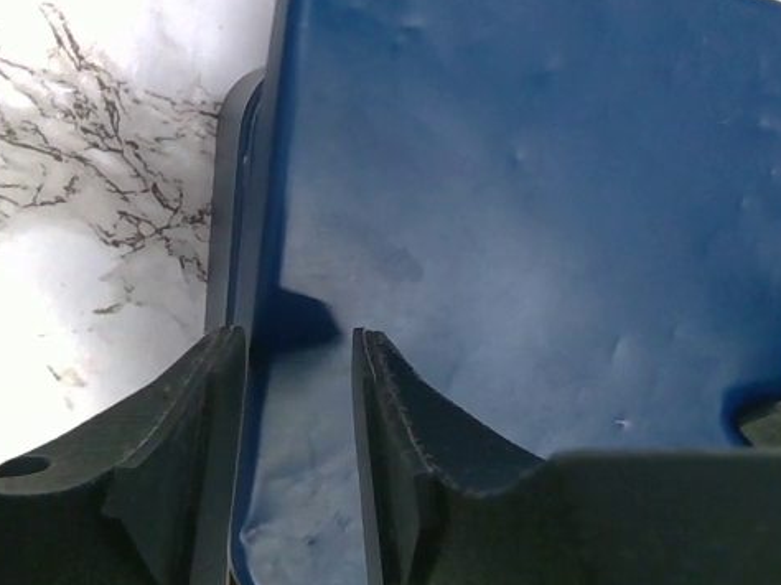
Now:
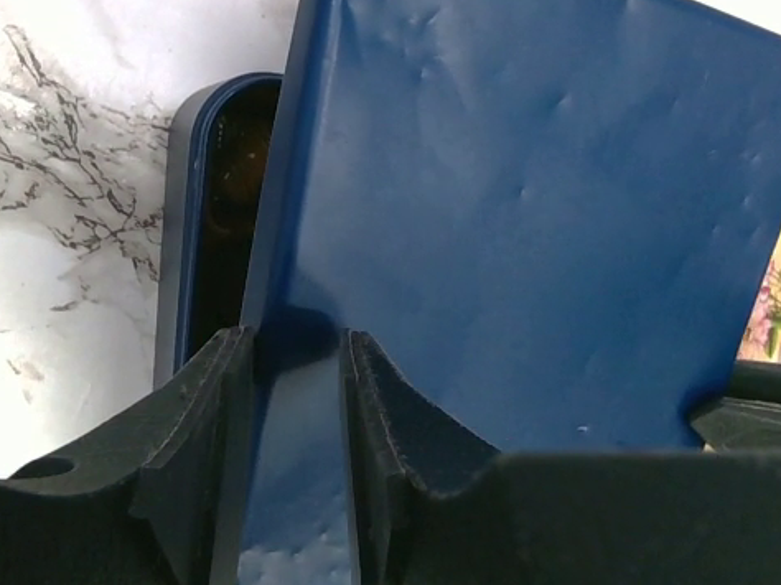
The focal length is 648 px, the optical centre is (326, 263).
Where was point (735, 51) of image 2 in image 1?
moved
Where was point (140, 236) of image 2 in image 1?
[188, 233]
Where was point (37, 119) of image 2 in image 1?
[75, 106]
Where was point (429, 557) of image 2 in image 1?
on the gripper
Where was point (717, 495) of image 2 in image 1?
on the gripper
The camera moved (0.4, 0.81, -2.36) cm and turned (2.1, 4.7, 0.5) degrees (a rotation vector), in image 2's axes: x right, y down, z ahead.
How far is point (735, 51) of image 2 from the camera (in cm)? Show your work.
In image 1: it moved, so can't triangulate
Depth ~ 17.9 cm
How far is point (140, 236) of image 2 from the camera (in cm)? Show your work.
In image 1: (188, 233)
Lens distortion: small
Corrected for the turn = (188, 233) rotated by (-2.1, -4.7, -0.5) degrees = (131, 258)
Disparity in y = 258 - 236 = 22 px
Pixels from centre = 258 - 263 = -5 px
Depth = (focal length * move down - pixels from centre * move ahead) / disparity = (648 * 0.81 - (-5) * (-2.36)) / 22 = (524.88 - 11.8) / 22 = 513.08 / 22 = 23.3 cm
